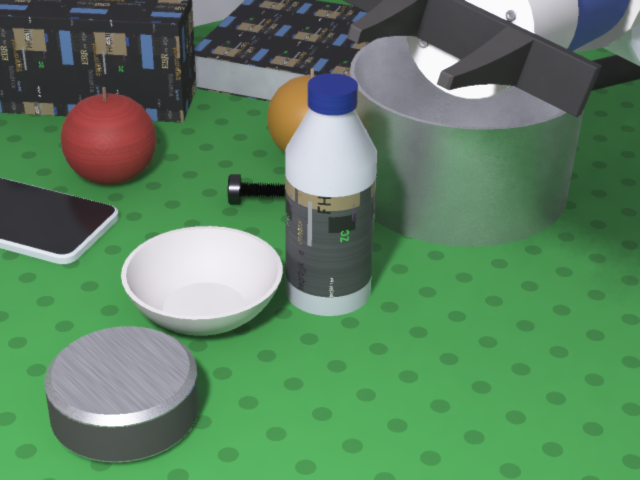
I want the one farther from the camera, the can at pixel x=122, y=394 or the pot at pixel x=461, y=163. pot
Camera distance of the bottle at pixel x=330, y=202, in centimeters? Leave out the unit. 71.4
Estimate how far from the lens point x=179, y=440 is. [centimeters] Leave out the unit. 65.8
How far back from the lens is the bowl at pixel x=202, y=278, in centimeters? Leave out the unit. 78.5
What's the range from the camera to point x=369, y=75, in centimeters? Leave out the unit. 89.5
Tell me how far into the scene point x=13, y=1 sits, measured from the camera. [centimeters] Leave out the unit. 96.0
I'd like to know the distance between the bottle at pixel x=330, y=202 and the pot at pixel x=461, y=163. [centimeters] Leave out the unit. 12.2
